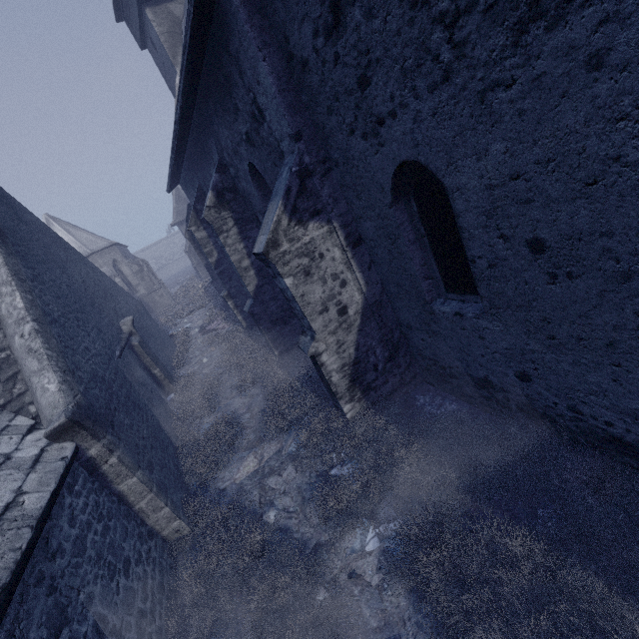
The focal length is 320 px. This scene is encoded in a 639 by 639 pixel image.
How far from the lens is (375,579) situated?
4.05m

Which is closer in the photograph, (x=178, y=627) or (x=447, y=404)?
(x=178, y=627)

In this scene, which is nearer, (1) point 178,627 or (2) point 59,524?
(2) point 59,524

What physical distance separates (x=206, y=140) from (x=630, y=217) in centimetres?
887

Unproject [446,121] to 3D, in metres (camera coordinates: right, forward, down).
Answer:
(1.22, 3.06, -1.90)

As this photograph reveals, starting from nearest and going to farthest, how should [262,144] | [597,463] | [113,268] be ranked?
[597,463] → [262,144] → [113,268]

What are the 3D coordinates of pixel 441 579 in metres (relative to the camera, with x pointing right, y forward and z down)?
(1.35, 3.53, 2.87)

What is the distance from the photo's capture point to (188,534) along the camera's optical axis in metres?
5.91

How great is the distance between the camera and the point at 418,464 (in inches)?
191

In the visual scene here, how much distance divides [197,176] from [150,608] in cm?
1183

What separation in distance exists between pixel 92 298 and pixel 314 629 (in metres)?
11.3

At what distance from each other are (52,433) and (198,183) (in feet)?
33.5

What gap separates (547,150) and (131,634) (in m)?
6.66

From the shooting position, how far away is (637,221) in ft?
7.59

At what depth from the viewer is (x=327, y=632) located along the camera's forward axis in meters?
3.72

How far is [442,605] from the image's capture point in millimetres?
3291

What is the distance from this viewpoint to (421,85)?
10.0 feet

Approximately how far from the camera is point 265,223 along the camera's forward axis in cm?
528

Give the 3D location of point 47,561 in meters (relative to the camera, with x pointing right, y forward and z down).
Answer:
(-2.94, 3.45, 2.61)

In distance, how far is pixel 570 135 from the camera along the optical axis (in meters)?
2.35

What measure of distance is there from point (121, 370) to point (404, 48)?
29.7 feet

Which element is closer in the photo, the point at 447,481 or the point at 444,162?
the point at 444,162

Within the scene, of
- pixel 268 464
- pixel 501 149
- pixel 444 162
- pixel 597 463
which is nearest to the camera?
pixel 501 149
